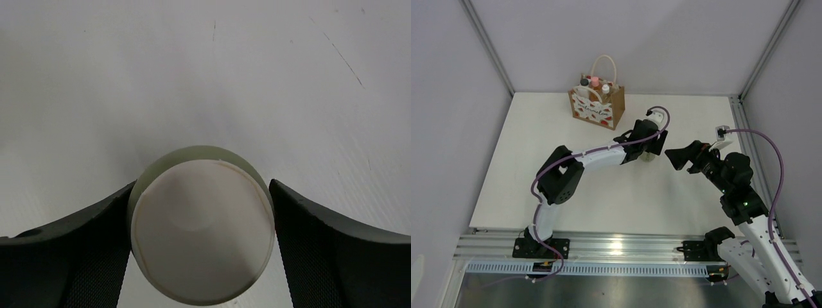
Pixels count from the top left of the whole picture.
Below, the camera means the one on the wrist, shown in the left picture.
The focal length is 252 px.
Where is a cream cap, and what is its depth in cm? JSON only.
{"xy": [202, 225], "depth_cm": 9.7}
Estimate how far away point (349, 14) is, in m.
0.262
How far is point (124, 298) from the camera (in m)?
0.219
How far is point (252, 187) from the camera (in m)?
0.101
